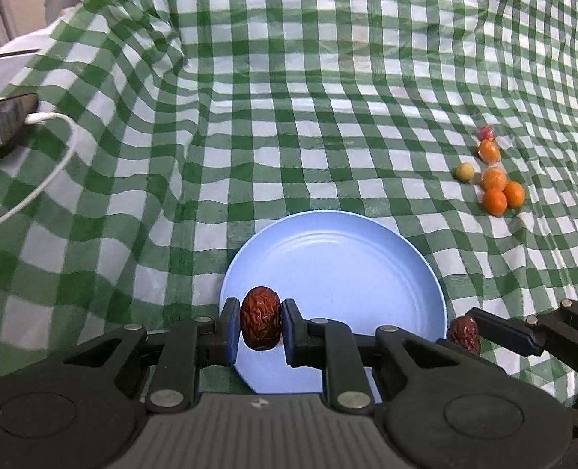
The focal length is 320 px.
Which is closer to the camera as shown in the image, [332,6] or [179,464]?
[179,464]

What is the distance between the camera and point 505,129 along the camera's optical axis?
18.50 inches

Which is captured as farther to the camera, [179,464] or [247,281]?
[247,281]

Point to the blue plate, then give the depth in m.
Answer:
[336,251], 0.307 m

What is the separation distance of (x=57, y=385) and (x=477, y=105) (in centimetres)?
68.4

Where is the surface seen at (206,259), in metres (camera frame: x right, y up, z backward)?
(-0.079, -0.024, -0.297)

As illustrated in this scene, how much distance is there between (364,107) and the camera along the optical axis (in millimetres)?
467

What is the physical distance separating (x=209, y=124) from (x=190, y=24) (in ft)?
0.68

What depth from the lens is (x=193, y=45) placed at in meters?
0.45

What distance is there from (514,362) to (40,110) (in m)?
0.51

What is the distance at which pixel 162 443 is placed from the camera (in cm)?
4.4

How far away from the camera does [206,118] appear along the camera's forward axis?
1.350 feet

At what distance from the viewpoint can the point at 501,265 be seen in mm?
324

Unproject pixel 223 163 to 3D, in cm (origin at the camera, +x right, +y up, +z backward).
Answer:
(-7.8, 8.6, -37.2)

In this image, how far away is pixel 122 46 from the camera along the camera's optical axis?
307mm

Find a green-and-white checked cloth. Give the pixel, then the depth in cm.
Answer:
(314, 93), 48.3 cm

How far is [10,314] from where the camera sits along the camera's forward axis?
128 millimetres

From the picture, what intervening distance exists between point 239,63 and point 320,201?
31.3 centimetres

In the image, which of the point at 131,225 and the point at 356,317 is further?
the point at 356,317

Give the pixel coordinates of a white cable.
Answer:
(36,191)

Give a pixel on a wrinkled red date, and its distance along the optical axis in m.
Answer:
(261, 324), 0.132 m
